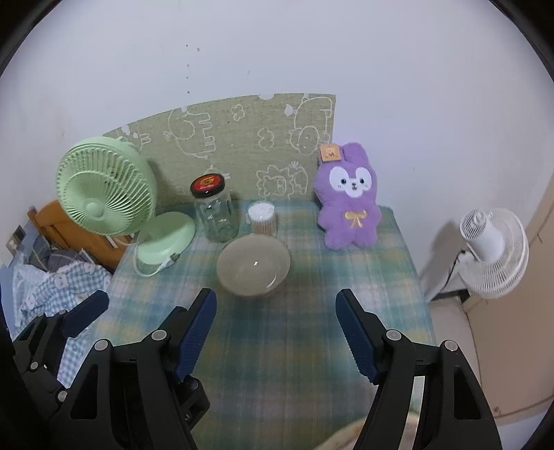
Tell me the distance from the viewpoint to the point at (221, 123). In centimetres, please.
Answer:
approx. 40.3 cm
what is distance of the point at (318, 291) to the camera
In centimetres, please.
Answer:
approx. 37.3 cm
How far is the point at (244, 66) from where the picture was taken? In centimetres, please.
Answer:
approx. 31.1 cm
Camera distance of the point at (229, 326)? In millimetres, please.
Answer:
approx. 338 mm
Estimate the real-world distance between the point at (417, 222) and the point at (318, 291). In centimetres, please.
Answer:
approx. 44.4 cm
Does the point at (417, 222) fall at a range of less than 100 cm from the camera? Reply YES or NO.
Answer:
YES
